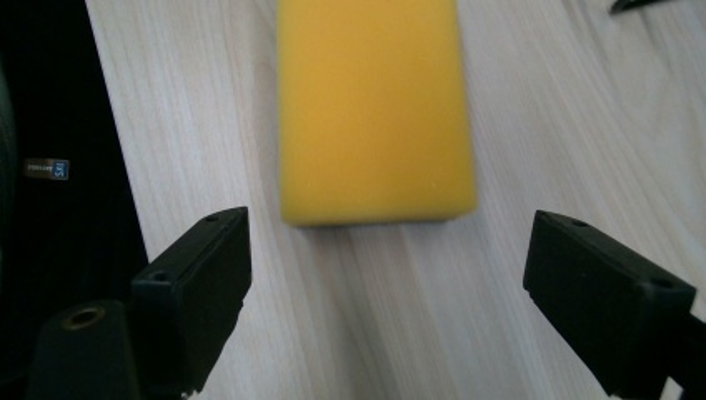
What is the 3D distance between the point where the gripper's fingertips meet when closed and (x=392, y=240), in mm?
48

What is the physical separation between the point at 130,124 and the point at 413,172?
0.128m

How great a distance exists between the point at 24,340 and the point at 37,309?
0.77 inches

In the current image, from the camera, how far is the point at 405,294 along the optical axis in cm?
15.5

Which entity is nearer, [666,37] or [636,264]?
[636,264]

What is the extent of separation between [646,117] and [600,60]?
3.5cm

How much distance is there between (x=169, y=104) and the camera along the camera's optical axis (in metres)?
0.163

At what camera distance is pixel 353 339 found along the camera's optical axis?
0.499ft

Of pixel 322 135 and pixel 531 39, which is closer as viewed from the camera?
pixel 322 135

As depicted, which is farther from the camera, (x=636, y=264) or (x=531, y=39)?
(x=531, y=39)

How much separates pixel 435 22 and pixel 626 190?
4.60 inches

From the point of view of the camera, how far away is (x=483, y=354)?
6.02 inches

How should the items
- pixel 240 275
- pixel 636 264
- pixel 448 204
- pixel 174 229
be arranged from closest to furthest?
1. pixel 636 264
2. pixel 240 275
3. pixel 448 204
4. pixel 174 229

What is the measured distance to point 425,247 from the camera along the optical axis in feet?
0.520

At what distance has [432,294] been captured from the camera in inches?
6.13

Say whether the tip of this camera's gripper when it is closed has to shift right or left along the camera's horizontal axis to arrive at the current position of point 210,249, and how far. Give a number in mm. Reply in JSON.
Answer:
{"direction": "left", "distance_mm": 38}

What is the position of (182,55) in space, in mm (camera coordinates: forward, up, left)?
(166, 67, 78)

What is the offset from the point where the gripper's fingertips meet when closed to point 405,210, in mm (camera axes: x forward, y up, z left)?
(16, 5, -10)

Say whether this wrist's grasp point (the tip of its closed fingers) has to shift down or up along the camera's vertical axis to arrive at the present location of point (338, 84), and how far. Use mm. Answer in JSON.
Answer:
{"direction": "up", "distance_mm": 51}

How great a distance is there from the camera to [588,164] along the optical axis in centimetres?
16.6

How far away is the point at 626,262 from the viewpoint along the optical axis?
0.062 m

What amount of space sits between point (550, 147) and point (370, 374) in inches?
5.09

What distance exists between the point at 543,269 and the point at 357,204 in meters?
0.064

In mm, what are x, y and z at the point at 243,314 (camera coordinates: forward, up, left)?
(152, -48, 45)

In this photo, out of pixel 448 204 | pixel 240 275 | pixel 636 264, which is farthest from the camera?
pixel 448 204

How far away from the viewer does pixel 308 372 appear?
0.150 m

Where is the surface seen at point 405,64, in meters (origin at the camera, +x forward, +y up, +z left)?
(0.134, 0.051, -0.020)
